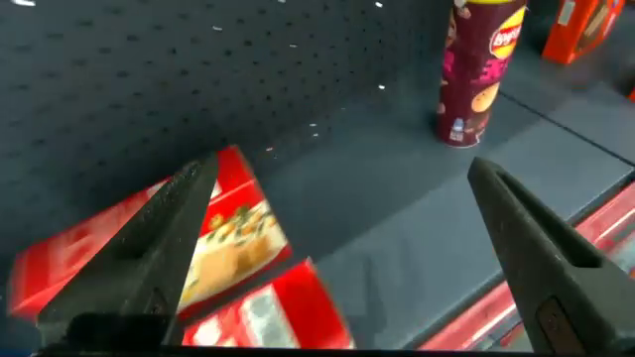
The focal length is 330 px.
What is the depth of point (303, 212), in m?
0.408
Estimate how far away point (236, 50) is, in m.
0.316
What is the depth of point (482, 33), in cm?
31.4
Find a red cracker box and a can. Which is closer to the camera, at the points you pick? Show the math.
Red cracker box: at (285, 316), depth ≈ 18.2 cm
Can: at (486, 20), depth ≈ 30.5 cm
Compare the depths: 18.2 < 30.5
Answer: red cracker box
